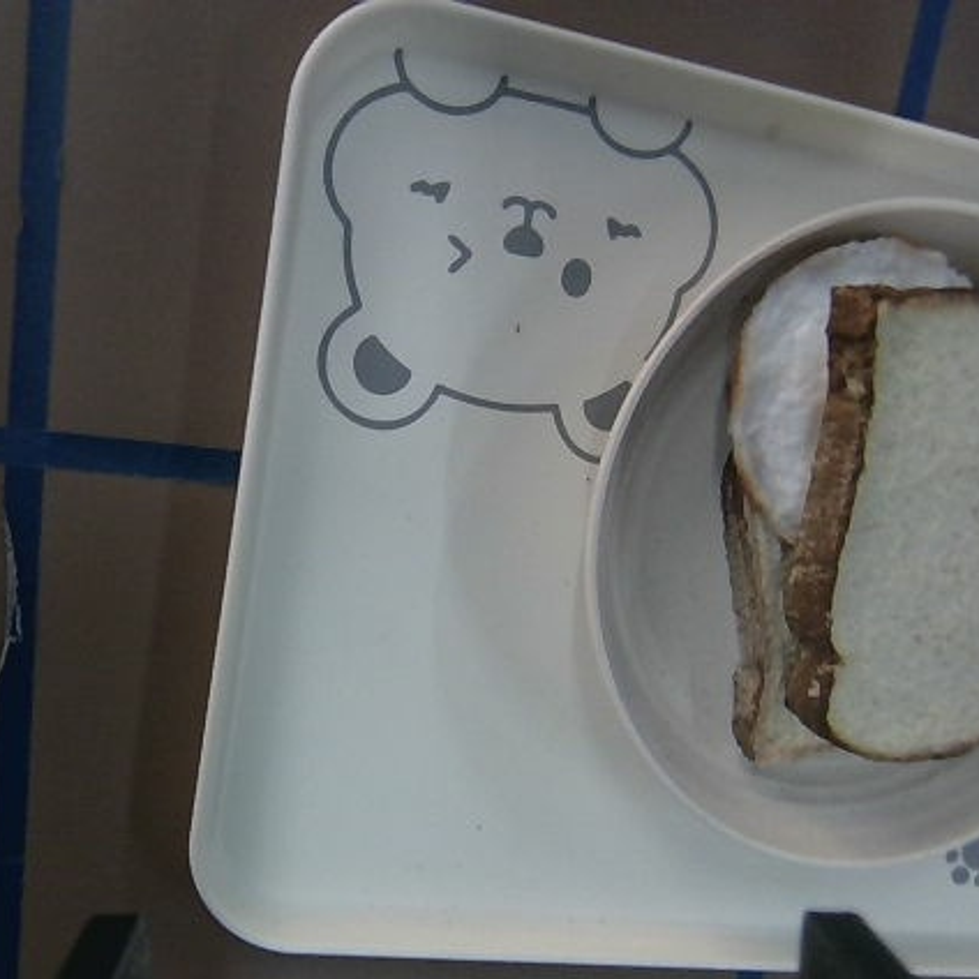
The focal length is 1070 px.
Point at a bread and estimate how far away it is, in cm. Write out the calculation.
Position in the image: (940, 571)
Edges: (934, 755), (963, 292)
Size in pixels = sqrt((963 - 934)^2 + (755 - 292)^2) = 464 px
Real size: about 13.1 cm
Depth = focal length * real size / size in pixels = 1070 * 13.1 / 464 = 30.2 cm
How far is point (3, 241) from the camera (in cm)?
28.8
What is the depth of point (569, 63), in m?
0.30
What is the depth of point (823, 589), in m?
0.29
